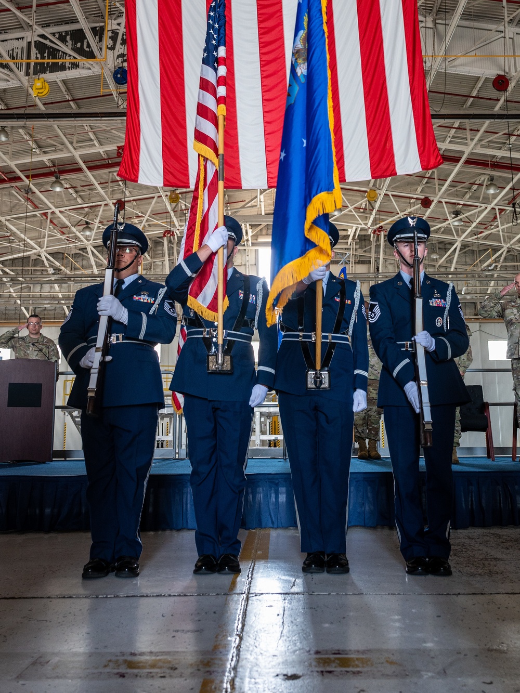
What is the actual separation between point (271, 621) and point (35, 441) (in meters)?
3.74

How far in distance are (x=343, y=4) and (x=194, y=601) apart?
4343 mm

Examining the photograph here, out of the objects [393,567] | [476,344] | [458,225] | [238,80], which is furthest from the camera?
[476,344]

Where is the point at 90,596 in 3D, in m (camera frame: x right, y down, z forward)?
(-0.69, 1.01, 2.28)

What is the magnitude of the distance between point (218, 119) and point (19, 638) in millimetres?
2491

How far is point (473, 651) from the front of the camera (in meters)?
1.67

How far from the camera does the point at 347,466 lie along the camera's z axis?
272cm

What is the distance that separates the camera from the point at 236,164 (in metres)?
4.19

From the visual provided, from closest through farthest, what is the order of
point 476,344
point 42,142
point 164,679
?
point 164,679, point 42,142, point 476,344

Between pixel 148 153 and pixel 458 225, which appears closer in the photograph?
pixel 148 153

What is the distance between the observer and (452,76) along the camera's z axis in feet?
34.1

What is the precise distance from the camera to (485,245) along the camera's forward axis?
19375 mm

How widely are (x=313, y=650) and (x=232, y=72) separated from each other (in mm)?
3910

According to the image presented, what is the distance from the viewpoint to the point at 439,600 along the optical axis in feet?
7.16

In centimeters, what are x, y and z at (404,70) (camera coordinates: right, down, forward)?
(111, -211, 428)

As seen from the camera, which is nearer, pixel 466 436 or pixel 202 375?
pixel 202 375

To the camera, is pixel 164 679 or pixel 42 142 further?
pixel 42 142

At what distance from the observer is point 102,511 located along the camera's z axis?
269cm

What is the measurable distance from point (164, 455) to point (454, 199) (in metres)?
11.9

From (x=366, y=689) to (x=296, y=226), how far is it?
2004mm

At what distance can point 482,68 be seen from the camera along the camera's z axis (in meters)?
8.80

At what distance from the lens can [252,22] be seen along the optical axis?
427 centimetres

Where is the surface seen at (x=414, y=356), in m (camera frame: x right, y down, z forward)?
(0.75, 0.05, 2.73)
